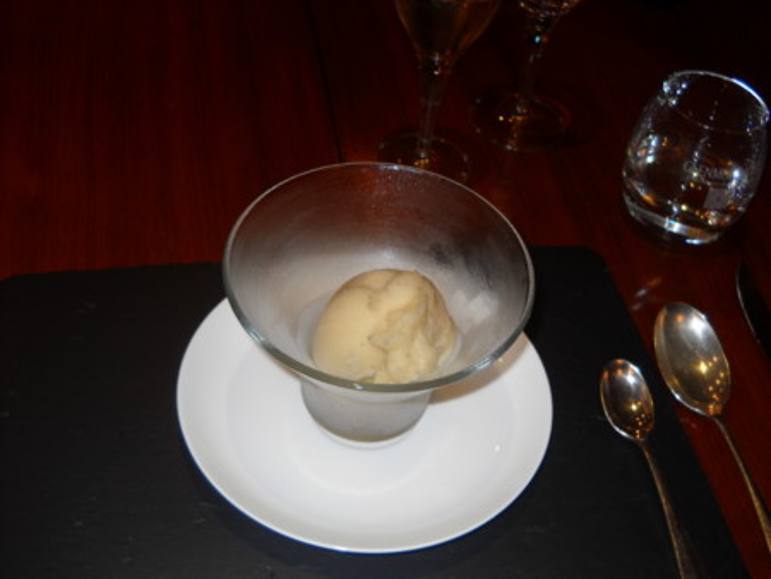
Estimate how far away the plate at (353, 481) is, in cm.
47.8
